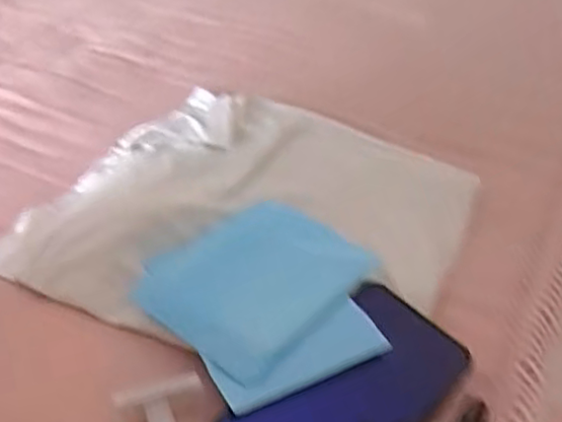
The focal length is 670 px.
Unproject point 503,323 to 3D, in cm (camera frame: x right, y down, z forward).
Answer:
(13.4, 6.7, 41.0)

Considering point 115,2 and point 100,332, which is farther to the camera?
point 115,2

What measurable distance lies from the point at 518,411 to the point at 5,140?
441mm

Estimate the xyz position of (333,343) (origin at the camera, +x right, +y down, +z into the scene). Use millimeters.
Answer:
(29, 73, 375)

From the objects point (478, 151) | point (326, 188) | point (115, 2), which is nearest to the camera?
point (326, 188)

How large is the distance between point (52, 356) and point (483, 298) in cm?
26.8

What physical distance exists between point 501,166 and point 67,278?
358 millimetres

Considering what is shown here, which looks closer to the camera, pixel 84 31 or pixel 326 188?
pixel 326 188

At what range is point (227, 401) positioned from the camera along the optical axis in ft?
1.151

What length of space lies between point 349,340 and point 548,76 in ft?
1.413

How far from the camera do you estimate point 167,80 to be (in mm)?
650

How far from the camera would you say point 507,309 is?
41.8cm

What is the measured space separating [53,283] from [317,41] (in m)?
0.474

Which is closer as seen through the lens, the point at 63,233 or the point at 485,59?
the point at 63,233

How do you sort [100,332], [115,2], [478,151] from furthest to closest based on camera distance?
[115,2] → [478,151] → [100,332]

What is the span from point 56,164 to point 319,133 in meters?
0.211

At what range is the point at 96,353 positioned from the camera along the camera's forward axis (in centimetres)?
37.9

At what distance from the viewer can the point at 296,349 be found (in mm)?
371

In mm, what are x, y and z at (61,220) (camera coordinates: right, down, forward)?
(-145, 6, 440)

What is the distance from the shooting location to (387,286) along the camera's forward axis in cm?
42.0

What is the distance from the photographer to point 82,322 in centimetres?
39.9

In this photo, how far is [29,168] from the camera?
52.6cm

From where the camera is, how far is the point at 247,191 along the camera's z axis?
48.4cm
